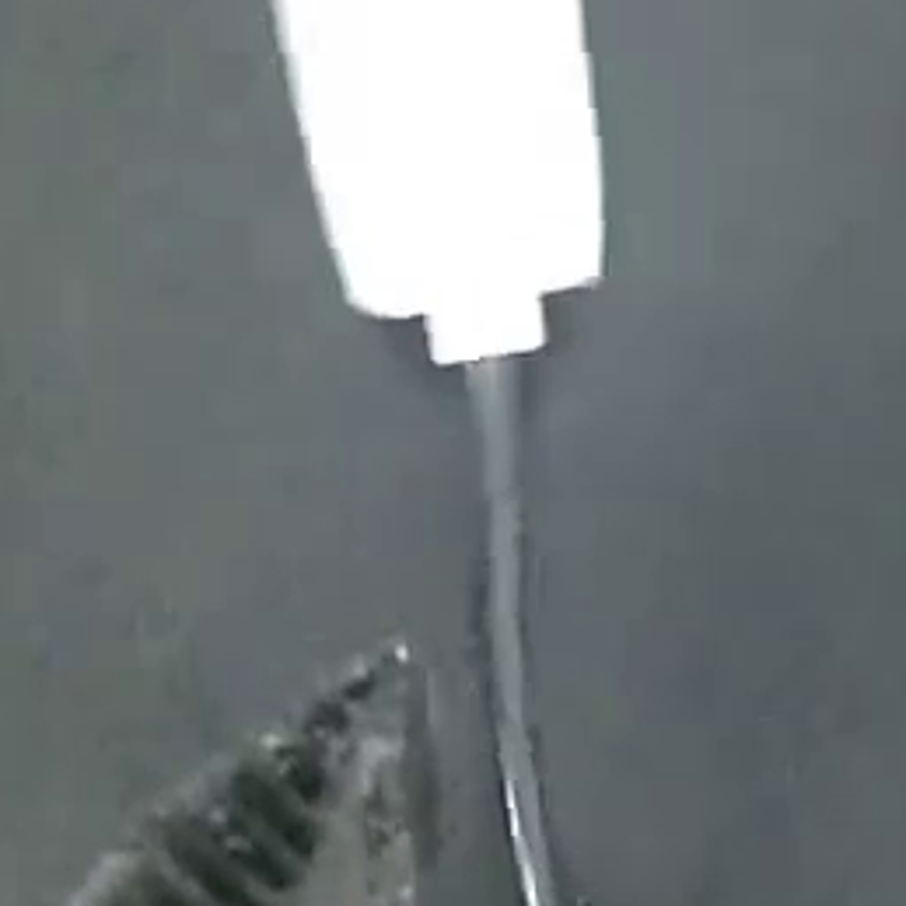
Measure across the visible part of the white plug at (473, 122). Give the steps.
Actual span: about 3.8 cm
Opposite edges: (307, 147), (591, 106)
Apparent span = sqrt((591 - 307)^2 + (147 - 106)^2) = 287 px
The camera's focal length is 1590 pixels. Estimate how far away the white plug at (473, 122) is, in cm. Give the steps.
Depth = focal length * actual span / apparent span = 1590 * 3.8 / 287 = 21.1 cm
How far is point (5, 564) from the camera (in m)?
0.19
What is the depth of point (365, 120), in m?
0.20
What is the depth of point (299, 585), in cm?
21.0
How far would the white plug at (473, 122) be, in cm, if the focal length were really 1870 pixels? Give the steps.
Depth = focal length * actual span / apparent span = 1870 * 3.8 / 287 = 24.8 cm
